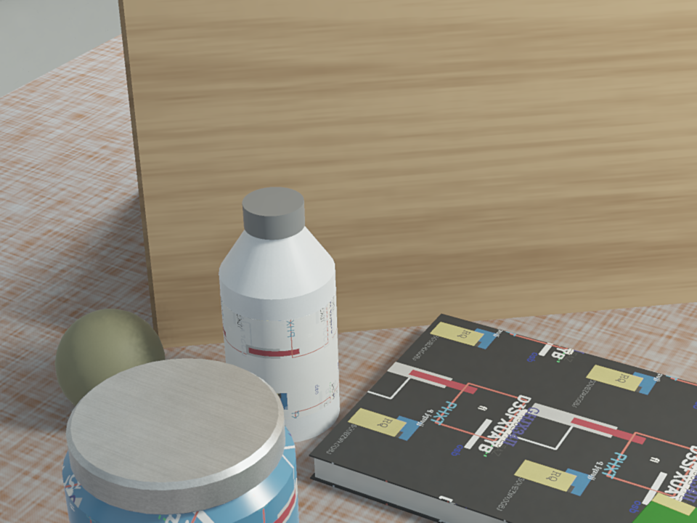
The ball seen at (103,350) is it farther from camera than the jar seen at (181,448)? (yes/no) -> yes
What's the z-distance of the bottle seen at (283,309) from the camera? A rough figure will do. -> 728mm
The point at (456,77) and the point at (310,429): distance? A rough figure will do. -> 197mm
Compute the depth of the point at (159,432) in camera coordinates. A rough figure will do. -> 565mm
In this picture, how far from the camera is the point at (320,101)? A rough figure will do. -> 782mm
I'd like the distance from the camera to the point at (456,77). A rough figure will do. -> 784mm
